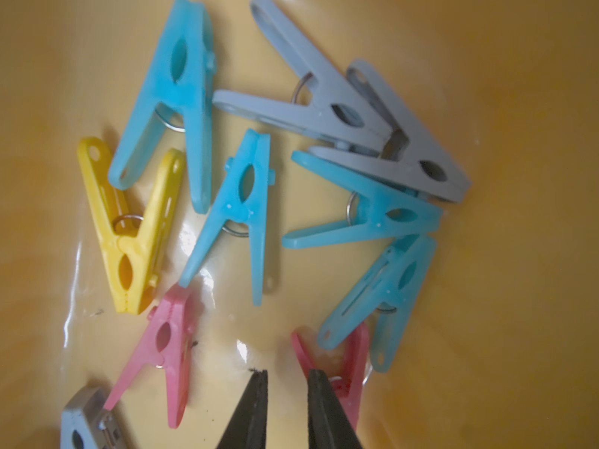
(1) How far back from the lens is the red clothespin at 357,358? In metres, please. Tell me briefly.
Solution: In camera coordinates, the red clothespin at 357,358 has a depth of 0.103 m.
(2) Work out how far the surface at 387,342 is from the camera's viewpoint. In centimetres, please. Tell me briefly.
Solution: The surface at 387,342 is at a depth of 10.2 cm.
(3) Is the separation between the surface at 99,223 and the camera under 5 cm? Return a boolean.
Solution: false
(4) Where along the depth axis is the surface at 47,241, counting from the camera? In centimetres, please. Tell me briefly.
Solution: Looking through the camera, the surface at 47,241 is about 8.2 cm away.
